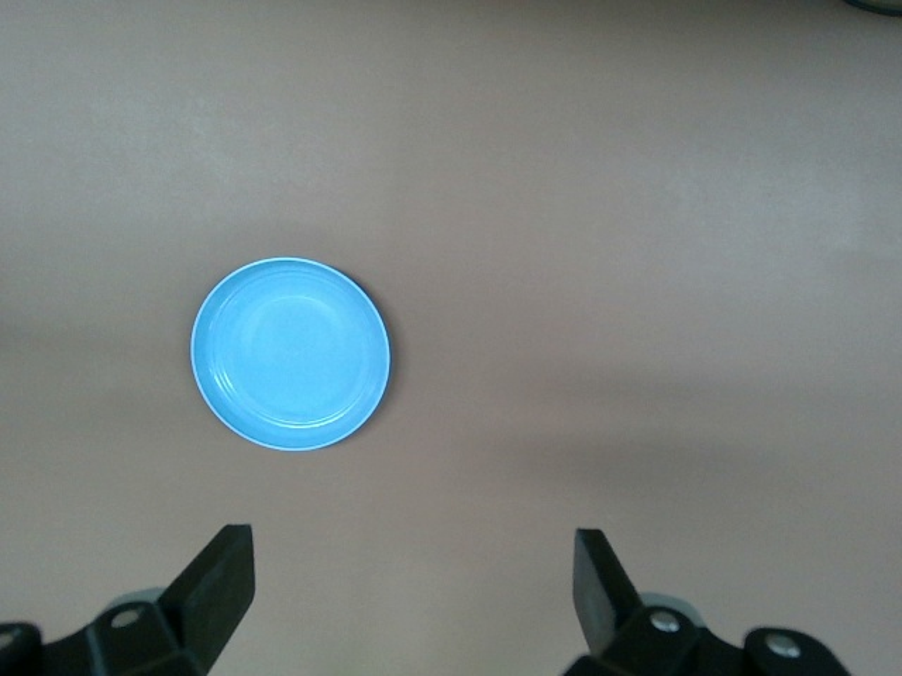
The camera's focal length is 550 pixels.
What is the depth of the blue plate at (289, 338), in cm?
55.8
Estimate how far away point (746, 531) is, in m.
0.62
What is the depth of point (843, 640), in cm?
64.3
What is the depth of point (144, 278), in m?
0.56
